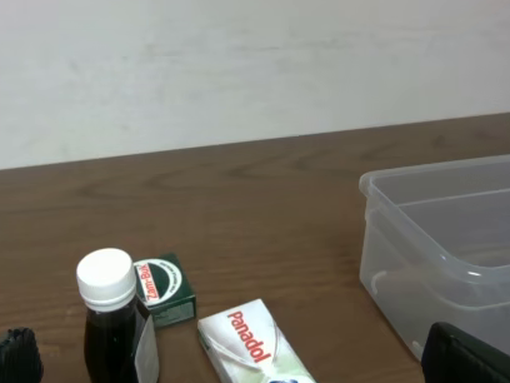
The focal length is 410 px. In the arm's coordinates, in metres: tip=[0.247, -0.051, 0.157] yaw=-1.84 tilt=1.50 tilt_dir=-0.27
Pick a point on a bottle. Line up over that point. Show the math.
Bottle: at (120, 349)
Where the gripper would land: below the image
Error right in the image: about -0.054 m
Error up in the image: about 0.084 m
Image right, in the arm's axes = (cos(yaw), sin(yaw)) = (cos(-1.84), sin(-1.84)) = (-0.266, -0.964)
Image up, in the arm's axes = (-sin(yaw), cos(yaw)) = (0.964, -0.266)
Move = error right * image right + error up * image up = -0.054 * (-0.266, -0.964) + 0.084 * (0.964, -0.266) = (0.095, 0.030) m
Goal = tip + move = (0.247, -0.051) + (0.095, 0.030) = (0.342, -0.021) m
Distance to move = sqrt(0.095^2 + 0.030^2) = 0.100 m
Lined up before the move (within 0.02 m)? 0.100 >= 0.02, so no
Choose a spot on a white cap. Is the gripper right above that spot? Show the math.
White cap: at (106, 272)
Where the gripper would land: below the image
Error right in the image: about -0.059 m
Error up in the image: about 0.096 m
Image right, in the arm's axes = (cos(yaw), sin(yaw)) = (cos(-1.84), sin(-1.84)) = (-0.266, -0.964)
Image up, in the arm's axes = (-sin(yaw), cos(yaw)) = (0.964, -0.266)
Move = error right * image right + error up * image up = -0.059 * (-0.266, -0.964) + 0.096 * (0.964, -0.266) = (0.108, 0.031) m
Goal = tip + move = (0.247, -0.051) + (0.108, 0.031) = (0.355, -0.020) m
Distance to move = sqrt(0.108^2 + 0.031^2) = 0.112 m
Lined up (within 0.02 m)? 0.112 >= 0.02, so no
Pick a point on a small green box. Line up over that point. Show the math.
Small green box: at (166, 296)
Where the gripper would land: below the image
Error right in the image: about -0.041 m
Error up in the image: about 0.169 m
Image right, in the arm's axes = (cos(yaw), sin(yaw)) = (cos(-1.84), sin(-1.84)) = (-0.266, -0.964)
Image up, in the arm's axes = (-sin(yaw), cos(yaw)) = (0.964, -0.266)
Move = error right * image right + error up * image up = -0.041 * (-0.266, -0.964) + 0.169 * (0.964, -0.266) = (0.174, -0.005) m
Goal = tip + move = (0.247, -0.051) + (0.174, -0.005) = (0.421, -0.056) m
Distance to move = sqrt(0.174^2 + (-0.005)^2) = 0.174 m
Lined up before the move (within 0.02 m)? 0.174 >= 0.02, so no
